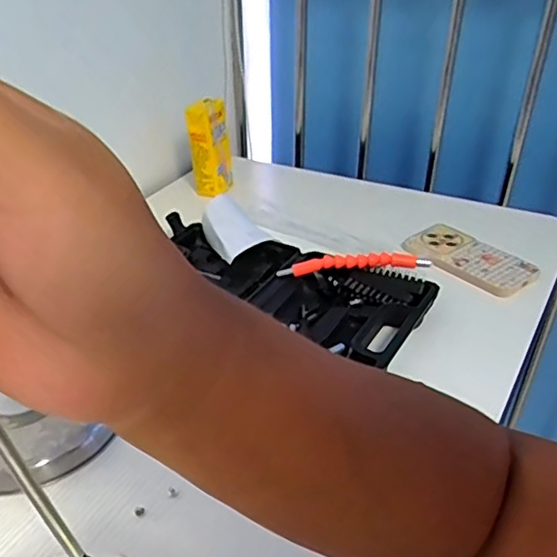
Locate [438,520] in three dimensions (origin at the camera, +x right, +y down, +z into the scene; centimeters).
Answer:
(7.0, 10.6, 24.6)

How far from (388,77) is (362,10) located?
113 mm

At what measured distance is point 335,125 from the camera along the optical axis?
3.784 feet

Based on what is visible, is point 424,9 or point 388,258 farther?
point 424,9

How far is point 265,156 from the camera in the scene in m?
1.261

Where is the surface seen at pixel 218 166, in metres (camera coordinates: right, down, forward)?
(-0.096, -0.168, 0.962)

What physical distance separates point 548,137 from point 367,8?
439mm

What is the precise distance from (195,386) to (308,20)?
1025 millimetres

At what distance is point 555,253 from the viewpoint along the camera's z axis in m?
0.936

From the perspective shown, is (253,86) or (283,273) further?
(253,86)

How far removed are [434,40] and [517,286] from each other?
50.1 cm

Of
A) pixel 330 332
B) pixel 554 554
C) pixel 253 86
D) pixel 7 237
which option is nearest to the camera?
pixel 7 237

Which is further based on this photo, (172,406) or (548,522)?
(548,522)

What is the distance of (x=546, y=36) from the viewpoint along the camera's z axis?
3.346 ft

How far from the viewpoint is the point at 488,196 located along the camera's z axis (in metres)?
1.206

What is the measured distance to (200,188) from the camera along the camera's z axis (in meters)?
0.983

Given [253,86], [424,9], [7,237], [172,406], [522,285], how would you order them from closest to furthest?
[7,237]
[172,406]
[522,285]
[424,9]
[253,86]

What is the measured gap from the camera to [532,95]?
1.123 meters

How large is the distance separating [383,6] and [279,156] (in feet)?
1.044

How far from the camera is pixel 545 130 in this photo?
118.0cm

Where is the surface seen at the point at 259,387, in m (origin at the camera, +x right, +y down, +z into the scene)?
(-0.006, 0.034, 0.180)

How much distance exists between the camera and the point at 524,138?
1189 millimetres

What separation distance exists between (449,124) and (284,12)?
0.350 m
